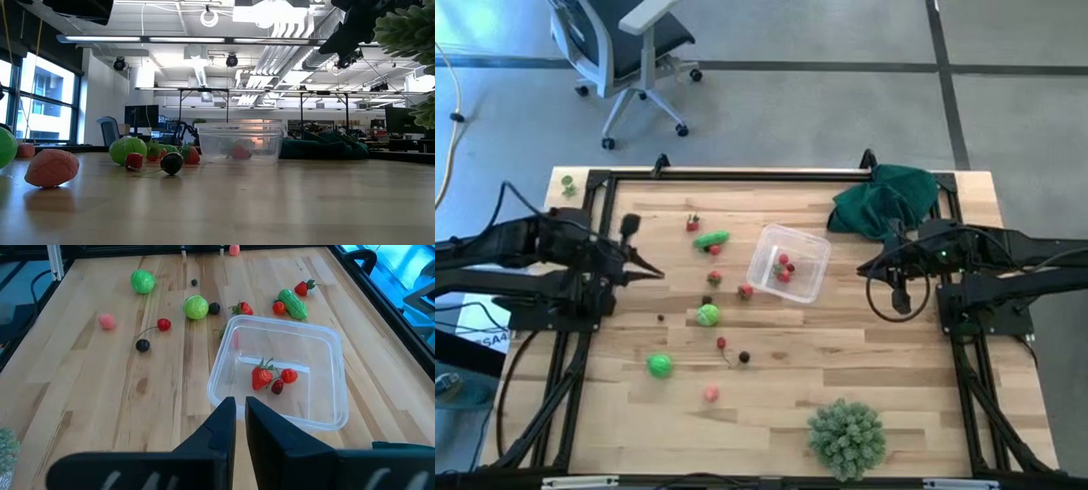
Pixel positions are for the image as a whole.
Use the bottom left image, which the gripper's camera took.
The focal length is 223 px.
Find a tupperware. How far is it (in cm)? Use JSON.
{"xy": [286, 322], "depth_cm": 33.9}
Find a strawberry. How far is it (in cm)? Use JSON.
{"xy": [261, 376], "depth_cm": 32.6}
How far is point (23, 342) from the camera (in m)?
0.412
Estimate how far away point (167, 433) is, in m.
0.306
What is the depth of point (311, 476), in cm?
4.5
